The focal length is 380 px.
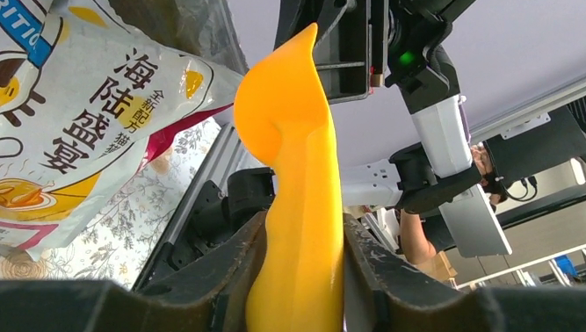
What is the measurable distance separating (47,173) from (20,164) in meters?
0.018

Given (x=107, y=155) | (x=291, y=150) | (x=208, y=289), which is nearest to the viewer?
(x=208, y=289)

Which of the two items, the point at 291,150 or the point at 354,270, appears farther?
the point at 291,150

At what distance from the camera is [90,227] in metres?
0.457

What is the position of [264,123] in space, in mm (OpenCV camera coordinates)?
(-12, -17, 155)

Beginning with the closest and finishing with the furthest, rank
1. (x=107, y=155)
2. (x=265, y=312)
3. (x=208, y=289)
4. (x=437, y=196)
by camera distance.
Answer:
(x=208, y=289) < (x=265, y=312) < (x=107, y=155) < (x=437, y=196)

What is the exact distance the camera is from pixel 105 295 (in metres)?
0.035

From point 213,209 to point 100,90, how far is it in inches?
13.40

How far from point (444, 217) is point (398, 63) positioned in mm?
858

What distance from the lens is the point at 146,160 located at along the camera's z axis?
0.353 metres

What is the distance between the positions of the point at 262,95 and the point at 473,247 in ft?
3.608

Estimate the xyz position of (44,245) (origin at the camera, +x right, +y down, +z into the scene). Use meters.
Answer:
(-0.232, 0.074, 0.358)

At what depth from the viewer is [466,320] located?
0.115ft

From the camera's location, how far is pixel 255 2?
0.727 metres

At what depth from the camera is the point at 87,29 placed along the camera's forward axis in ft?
0.793

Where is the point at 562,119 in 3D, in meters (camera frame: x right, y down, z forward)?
(0.633, -0.108, 0.851)

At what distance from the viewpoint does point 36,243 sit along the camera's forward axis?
351mm

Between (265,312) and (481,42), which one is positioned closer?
(265,312)

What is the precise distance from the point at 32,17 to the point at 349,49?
193mm

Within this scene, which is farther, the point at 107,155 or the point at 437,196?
the point at 437,196

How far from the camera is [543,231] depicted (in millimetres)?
3719

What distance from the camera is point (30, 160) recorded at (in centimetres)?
27.8

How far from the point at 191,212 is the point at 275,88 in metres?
0.485
